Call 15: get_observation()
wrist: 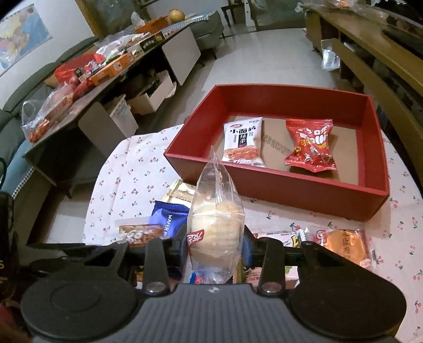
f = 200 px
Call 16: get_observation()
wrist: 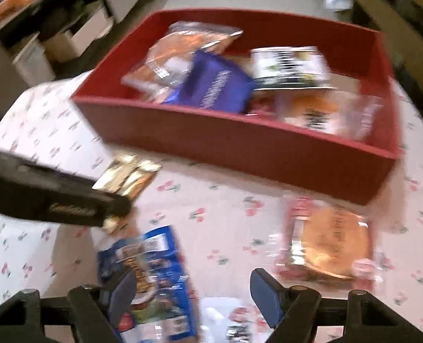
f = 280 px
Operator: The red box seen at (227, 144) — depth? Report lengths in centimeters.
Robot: Approximately 21.6 cm.
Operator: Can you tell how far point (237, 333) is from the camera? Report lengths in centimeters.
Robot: Maybe 16.8 cm.
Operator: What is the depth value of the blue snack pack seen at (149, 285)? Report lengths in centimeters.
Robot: That's 18.3 cm.
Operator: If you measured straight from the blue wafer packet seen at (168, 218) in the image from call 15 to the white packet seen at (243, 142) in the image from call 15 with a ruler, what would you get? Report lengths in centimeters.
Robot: Somewhere around 15.7 cm.
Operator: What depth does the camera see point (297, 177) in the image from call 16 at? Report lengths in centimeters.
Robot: Roughly 21.7 cm.
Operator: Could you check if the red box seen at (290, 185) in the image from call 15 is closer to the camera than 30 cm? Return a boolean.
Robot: true
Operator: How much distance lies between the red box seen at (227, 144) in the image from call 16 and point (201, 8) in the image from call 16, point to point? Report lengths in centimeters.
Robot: I'd say 20.9 cm.
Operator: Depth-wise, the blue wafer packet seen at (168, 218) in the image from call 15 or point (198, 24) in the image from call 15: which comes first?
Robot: The blue wafer packet seen at (168, 218) in the image from call 15 is nearer.
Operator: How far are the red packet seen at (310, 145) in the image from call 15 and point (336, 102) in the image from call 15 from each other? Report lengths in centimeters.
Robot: It's about 10.1 cm.
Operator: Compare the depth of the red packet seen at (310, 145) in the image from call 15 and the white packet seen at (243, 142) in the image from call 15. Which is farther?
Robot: The white packet, by depth.
